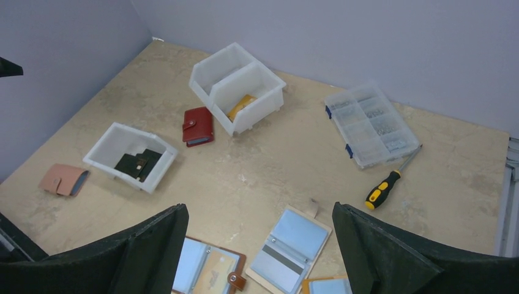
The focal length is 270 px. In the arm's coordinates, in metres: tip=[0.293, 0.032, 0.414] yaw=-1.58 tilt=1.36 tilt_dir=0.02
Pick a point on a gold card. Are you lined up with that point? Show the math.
Gold card: pixel (218, 266)
Spot straight below the gripper: (297, 275)
Error right in the image ≈ -0.151 m
Error up in the image ≈ 0.020 m
Image right, in the arm's axes = (cos(yaw), sin(yaw)) = (cos(-1.58), sin(-1.58)) = (-0.009, -1.000)
Image up, in the arm's axes = (-sin(yaw), cos(yaw)) = (1.000, -0.009)
Move = error right · image right + error up · image up = -0.151 · (-0.009, -1.000) + 0.020 · (1.000, -0.009) = (0.021, 0.151) m
New position = tip + move = (0.293, 0.032) + (0.021, 0.151) = (0.314, 0.183) m
Length of the move = √(0.021² + 0.151²) = 0.152 m
Lined up (within 0.02 m)? 0.152 ≥ 0.02, so no
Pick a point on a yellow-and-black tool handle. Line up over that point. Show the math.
Yellow-and-black tool handle: pixel (379, 194)
Spot straight below the gripper: (297, 275)
Error right in the image ≈ 0.171 m
Error up in the image ≈ 0.142 m
Image right, in the arm's axes = (cos(yaw), sin(yaw)) = (cos(-1.58), sin(-1.58)) = (-0.009, -1.000)
Image up, in the arm's axes = (-sin(yaw), cos(yaw)) = (1.000, -0.009)
Move = error right · image right + error up · image up = 0.171 · (-0.009, -1.000) + 0.142 · (1.000, -0.009) = (0.140, -0.172) m
New position = tip + move = (0.293, 0.032) + (0.140, -0.172) = (0.433, -0.140) m
Length of the move = √(0.140² + (-0.172)²) = 0.222 m
Already lined up (within 0.02 m)? 0.222 ≥ 0.02, so no
